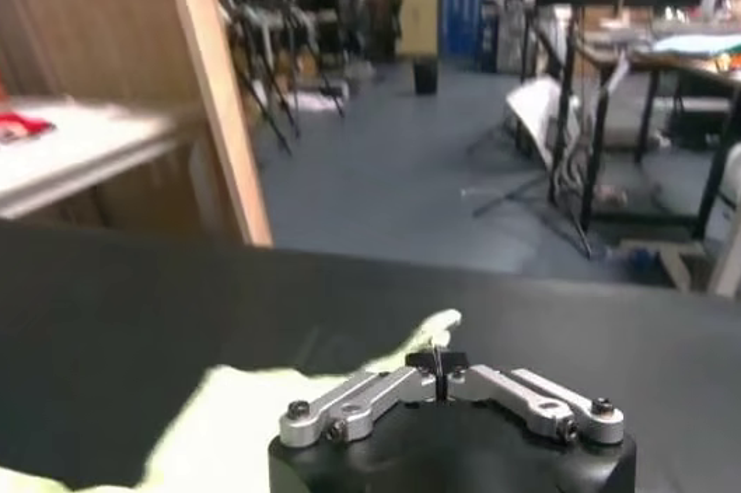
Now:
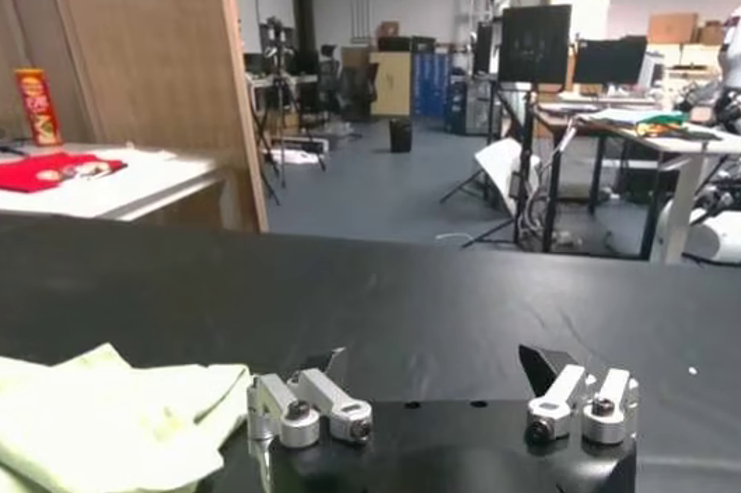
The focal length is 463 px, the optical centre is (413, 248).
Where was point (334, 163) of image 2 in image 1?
[353, 108]
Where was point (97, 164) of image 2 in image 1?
[8, 126]
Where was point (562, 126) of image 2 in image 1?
[611, 62]
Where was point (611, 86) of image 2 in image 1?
[667, 9]
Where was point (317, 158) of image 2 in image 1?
[334, 104]
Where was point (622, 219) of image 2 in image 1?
[674, 170]
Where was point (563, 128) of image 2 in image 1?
[613, 63]
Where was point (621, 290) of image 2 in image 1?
out of view
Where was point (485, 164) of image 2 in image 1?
[518, 108]
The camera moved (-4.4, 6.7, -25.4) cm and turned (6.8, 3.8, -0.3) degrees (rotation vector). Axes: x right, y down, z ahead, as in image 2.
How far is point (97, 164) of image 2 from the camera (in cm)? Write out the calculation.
Same point in image 1: (8, 126)
Lens distortion: small
Corrected for the turn = (8, 126) rotated by (-6.8, -3.8, 0.3) degrees = (-38, 175)
Parallax in x = -38 - 97 = -135 px
Pixels from centre = -38 - 413 = -451 px
Depth = (focal length * move right - pixels from centre * move ahead) / parallax = (463 * (-4.4) - (-451) * (-25.4)) / (-135) = (-2037.2 - 11455.4) / (-135) = -13492.6 / (-135) = 99.9 cm
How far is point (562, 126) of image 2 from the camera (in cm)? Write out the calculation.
Same point in image 1: (611, 62)
Lens distortion: small
Corrected for the turn = (611, 62) rotated by (-6.8, -3.8, 0.3) degrees = (570, 128)
Parallax in x = 570 - 562 = 8 px, too small to triangulate
Depth by eye: about 209.2 cm
